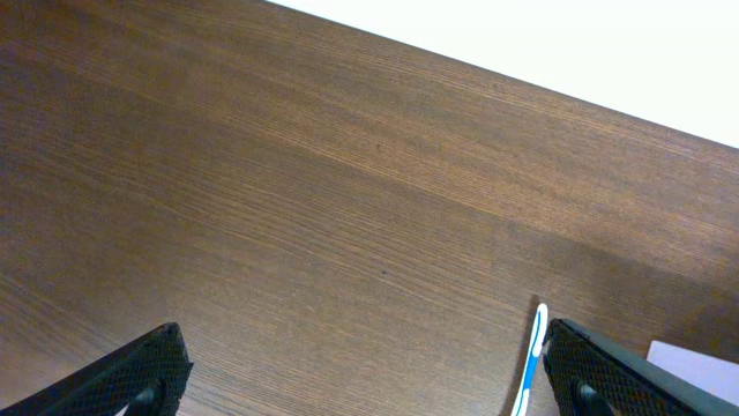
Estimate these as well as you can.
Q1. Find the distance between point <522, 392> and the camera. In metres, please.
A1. 0.353 m.

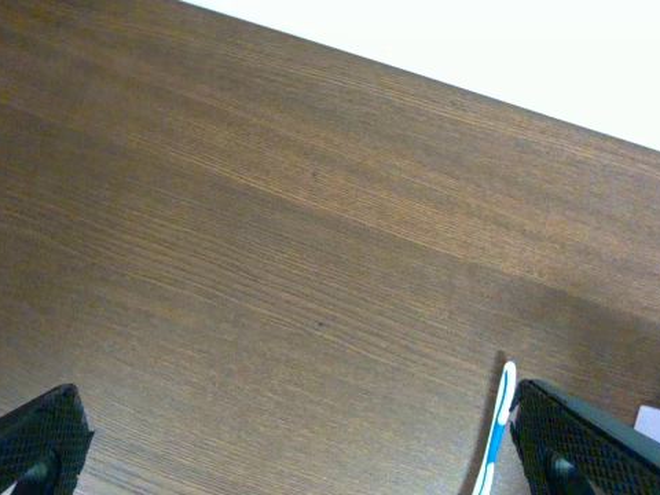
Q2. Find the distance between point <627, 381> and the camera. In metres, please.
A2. 0.378 m.

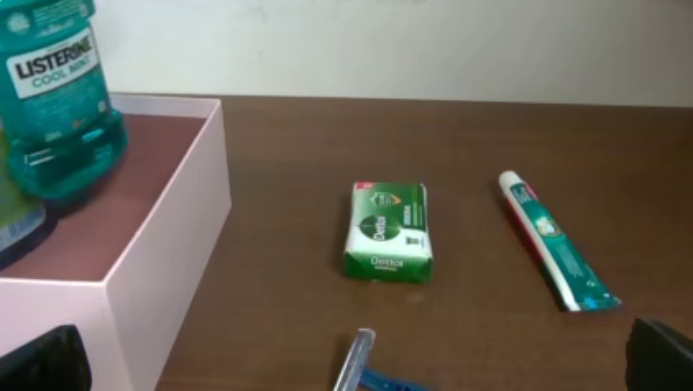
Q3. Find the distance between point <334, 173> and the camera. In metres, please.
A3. 0.478 m.

